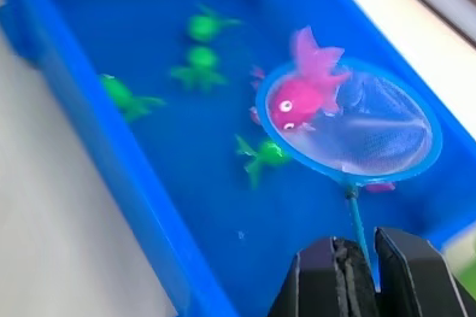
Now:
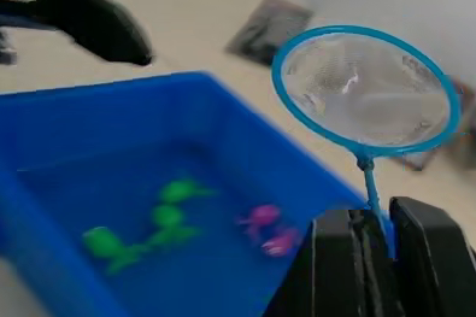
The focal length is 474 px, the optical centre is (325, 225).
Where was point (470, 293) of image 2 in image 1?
on the gripper
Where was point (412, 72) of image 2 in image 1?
moved
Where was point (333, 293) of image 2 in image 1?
on the gripper
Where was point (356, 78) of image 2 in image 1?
moved
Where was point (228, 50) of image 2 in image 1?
out of view
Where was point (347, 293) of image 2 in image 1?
on the gripper
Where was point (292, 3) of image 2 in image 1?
out of view
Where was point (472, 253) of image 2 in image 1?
on the gripper
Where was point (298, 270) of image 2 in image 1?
on the gripper
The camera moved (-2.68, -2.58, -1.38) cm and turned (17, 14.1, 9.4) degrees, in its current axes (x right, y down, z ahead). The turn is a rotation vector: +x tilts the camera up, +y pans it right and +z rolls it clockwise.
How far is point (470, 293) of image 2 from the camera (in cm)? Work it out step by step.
Match in image 1: it moves with the camera, so can't triangulate
Estimated depth: about 6.5 cm
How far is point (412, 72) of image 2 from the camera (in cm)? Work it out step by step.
Match in image 1: it moved, so can't triangulate
Estimated depth: about 18.9 cm
